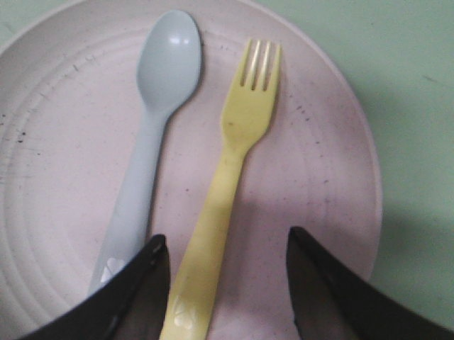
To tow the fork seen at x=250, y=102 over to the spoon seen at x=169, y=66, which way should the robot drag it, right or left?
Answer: left
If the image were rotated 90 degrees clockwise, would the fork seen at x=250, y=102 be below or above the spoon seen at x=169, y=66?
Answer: below
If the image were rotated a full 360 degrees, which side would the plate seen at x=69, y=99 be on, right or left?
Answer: left
